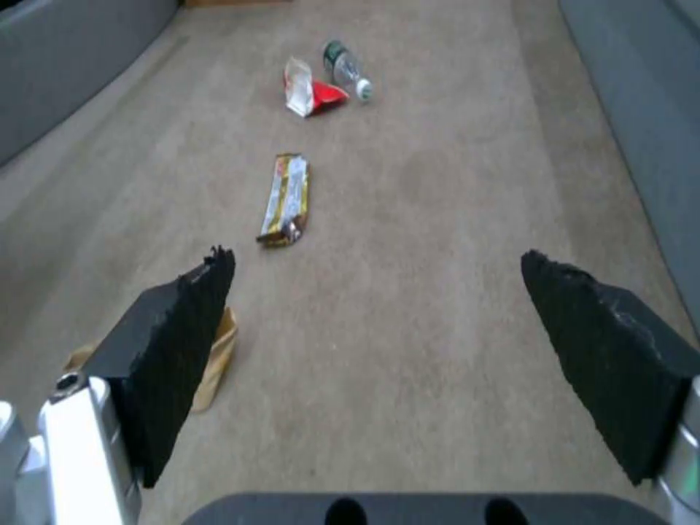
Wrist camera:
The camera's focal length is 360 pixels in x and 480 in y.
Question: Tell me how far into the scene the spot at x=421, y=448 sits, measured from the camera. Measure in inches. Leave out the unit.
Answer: 14.5

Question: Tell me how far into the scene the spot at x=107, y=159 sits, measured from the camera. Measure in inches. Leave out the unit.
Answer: 29.6

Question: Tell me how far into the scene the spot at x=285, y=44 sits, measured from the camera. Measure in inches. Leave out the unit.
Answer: 39.4

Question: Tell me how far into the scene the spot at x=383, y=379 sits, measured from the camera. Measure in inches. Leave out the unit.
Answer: 16.4

